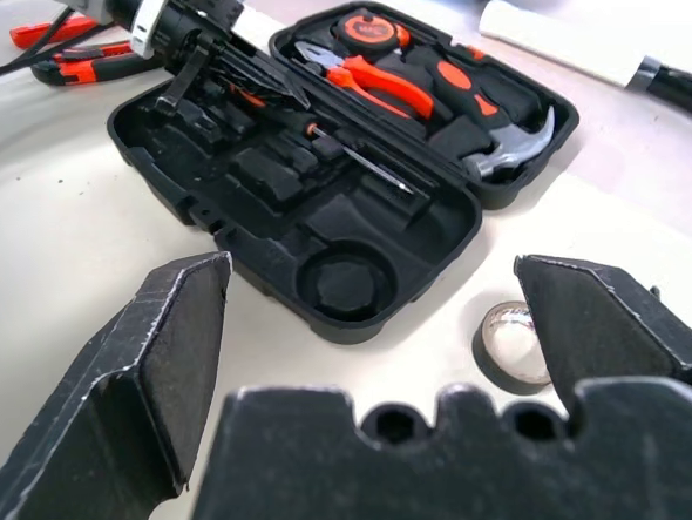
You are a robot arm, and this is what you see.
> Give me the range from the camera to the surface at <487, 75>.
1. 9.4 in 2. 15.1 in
2.
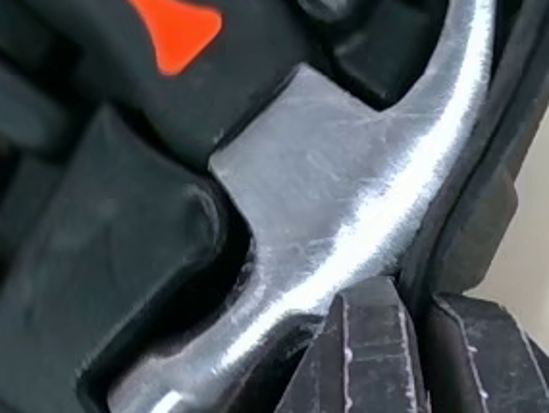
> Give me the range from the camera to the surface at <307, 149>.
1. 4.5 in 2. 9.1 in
1.
